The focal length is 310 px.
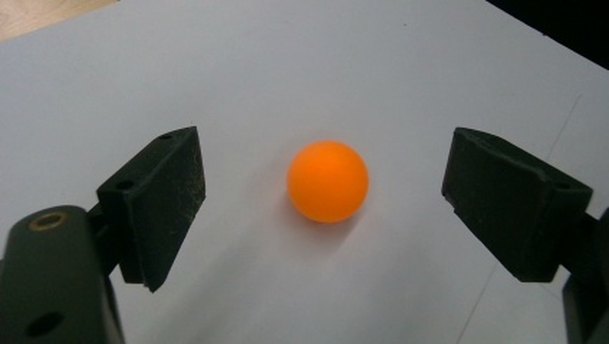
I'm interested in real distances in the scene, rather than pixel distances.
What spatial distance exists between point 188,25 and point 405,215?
198 mm

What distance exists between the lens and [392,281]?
15.5 centimetres

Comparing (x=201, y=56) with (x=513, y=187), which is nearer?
(x=513, y=187)

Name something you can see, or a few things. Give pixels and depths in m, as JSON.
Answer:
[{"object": "orange ball", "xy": [328, 179], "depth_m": 0.136}]

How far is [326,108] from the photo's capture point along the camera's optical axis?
0.674ft

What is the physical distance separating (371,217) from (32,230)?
0.143 metres

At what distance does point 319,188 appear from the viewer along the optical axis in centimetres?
13.7

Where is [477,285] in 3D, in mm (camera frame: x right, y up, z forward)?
(90, -60, 162)

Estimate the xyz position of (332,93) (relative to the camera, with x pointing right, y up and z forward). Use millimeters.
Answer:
(19, 54, 213)

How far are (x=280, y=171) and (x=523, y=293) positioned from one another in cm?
14.6

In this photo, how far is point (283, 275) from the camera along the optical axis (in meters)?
0.147

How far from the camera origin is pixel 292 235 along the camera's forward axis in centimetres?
15.8

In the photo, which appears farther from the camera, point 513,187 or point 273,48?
point 273,48

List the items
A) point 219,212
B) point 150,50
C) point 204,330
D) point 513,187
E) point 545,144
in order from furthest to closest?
point 545,144 → point 150,50 → point 219,212 → point 204,330 → point 513,187

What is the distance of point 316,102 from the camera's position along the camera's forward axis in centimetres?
20.7

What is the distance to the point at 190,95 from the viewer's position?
19.2 centimetres

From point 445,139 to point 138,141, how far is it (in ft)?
0.627

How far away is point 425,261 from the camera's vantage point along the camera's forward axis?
0.536ft
